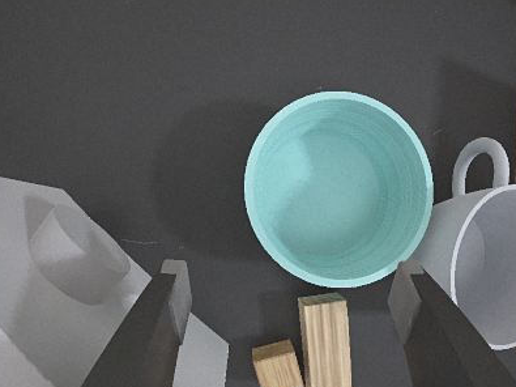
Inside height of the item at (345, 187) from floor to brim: 5.9 cm
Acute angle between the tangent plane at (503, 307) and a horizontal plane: 86 degrees
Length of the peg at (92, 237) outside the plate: 2.1 cm
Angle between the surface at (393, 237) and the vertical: 6 degrees
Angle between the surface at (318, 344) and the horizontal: 0 degrees
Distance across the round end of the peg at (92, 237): 4.6 cm
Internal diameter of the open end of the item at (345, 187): 10.1 cm
